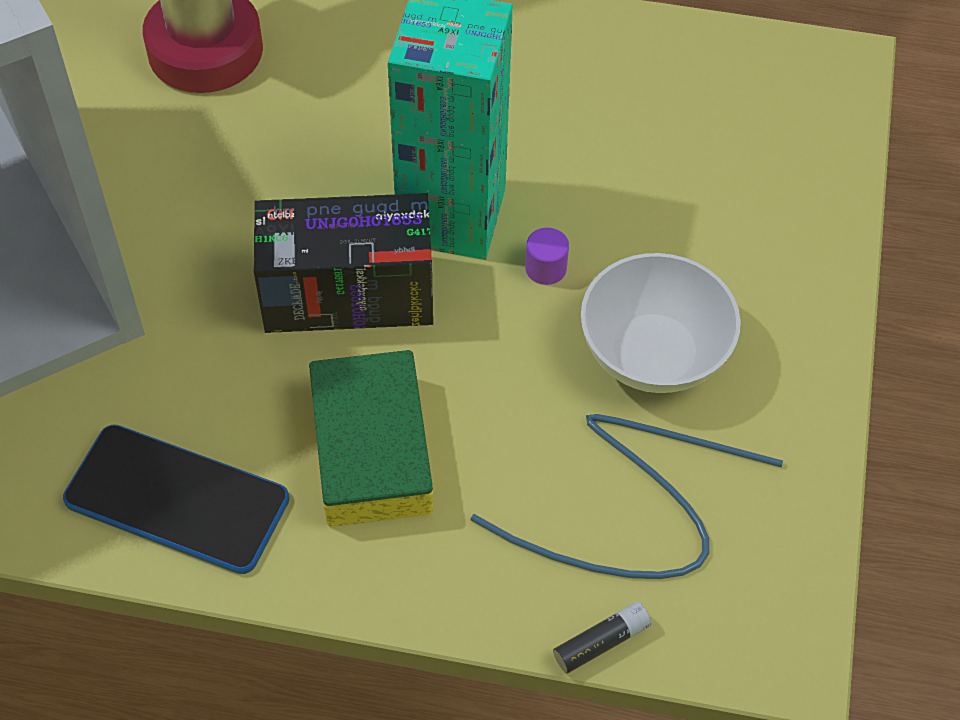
From where this photo was taken, how far away is the bowl at pixel (660, 322)?
A) 23 inches B) 47 inches
-> B
Tell me the distance from the viewpoint to the battery at pixel (602, 637).
A) 41 inches B) 29 inches
-> A
Camera distance of the box at pixel (343, 262)?
A) 27 inches B) 44 inches C) 70 inches D) 17 inches
-> B
What's the camera's distance to pixel (506, 45)?
A) 62 inches B) 43 inches
-> B
Of pixel (478, 186) and pixel (182, 714), which is a longer way from the camera?
A) pixel (182, 714) B) pixel (478, 186)
-> A
